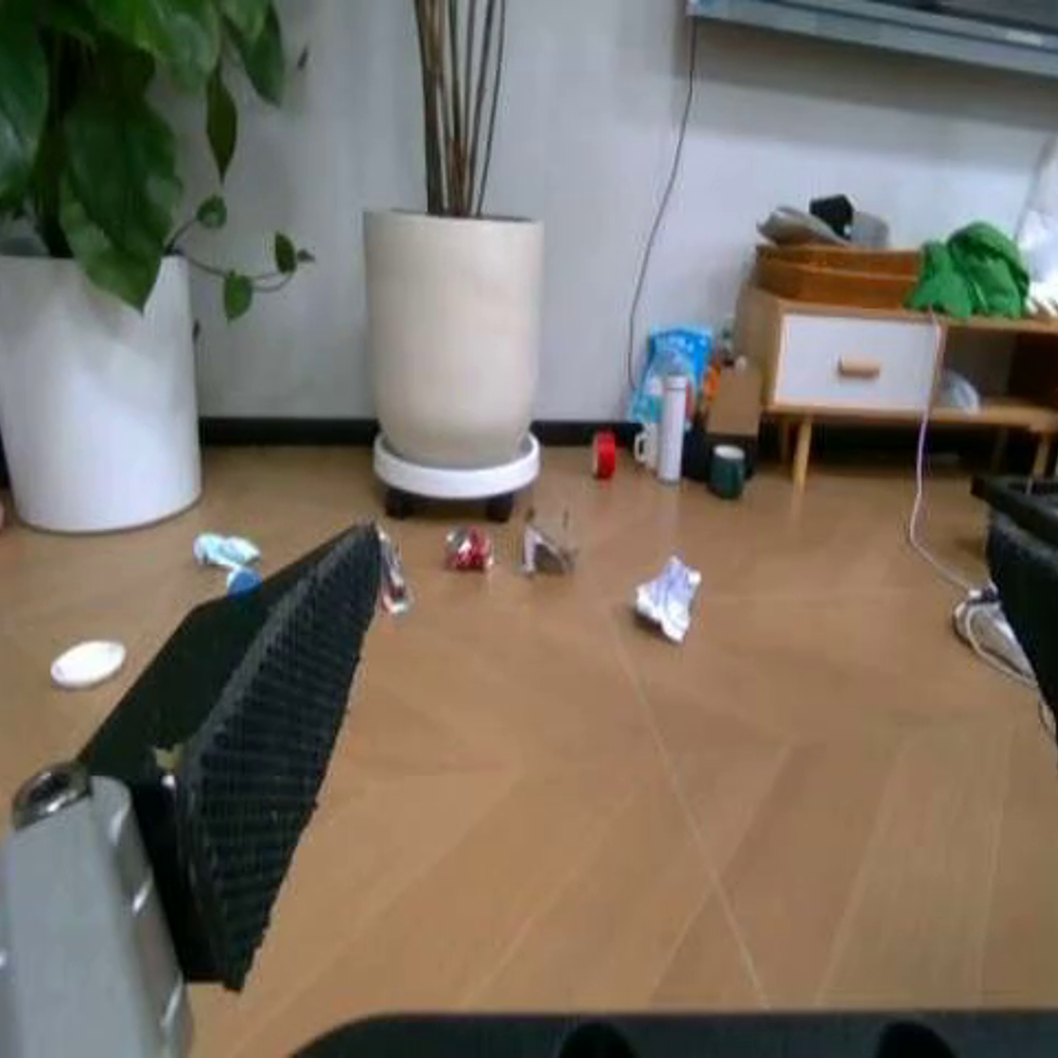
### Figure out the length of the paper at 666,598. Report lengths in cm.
13 cm.

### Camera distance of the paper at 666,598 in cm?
130 cm.

